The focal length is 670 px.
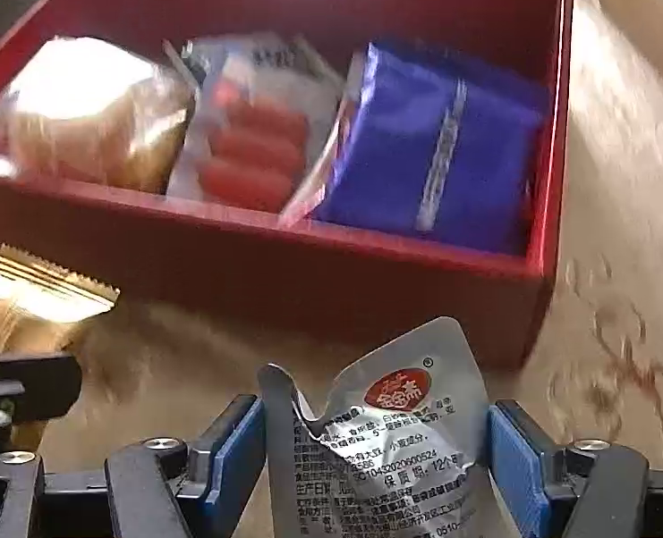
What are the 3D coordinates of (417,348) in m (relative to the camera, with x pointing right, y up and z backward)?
(0.018, -0.017, -0.139)

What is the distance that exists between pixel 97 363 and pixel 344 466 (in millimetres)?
172

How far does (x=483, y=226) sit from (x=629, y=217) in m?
0.10

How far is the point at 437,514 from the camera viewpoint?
4.91 inches

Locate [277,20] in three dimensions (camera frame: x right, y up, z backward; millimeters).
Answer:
(-31, 136, -349)

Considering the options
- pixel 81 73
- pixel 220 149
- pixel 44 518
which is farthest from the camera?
pixel 220 149

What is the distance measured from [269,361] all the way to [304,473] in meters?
0.13

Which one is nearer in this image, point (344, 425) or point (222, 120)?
point (344, 425)

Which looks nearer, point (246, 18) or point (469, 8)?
point (469, 8)

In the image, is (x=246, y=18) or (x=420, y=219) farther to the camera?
(x=246, y=18)

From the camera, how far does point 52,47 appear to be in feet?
0.91

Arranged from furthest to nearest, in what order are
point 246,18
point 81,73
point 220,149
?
1. point 246,18
2. point 220,149
3. point 81,73

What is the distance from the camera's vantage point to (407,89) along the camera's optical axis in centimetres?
24.8

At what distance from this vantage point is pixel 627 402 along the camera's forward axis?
0.771 ft

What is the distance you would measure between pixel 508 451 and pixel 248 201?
196 millimetres

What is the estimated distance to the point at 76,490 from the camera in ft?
0.29

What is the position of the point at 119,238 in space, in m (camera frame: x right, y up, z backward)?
(-0.081, 0.012, -0.244)

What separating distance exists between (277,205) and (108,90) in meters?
0.09

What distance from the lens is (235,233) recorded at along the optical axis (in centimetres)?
21.8

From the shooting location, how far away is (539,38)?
1.015ft

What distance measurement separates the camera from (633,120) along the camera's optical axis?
31.9 cm

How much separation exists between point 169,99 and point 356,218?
0.424 ft

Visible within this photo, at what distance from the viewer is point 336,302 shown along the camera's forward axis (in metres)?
0.23
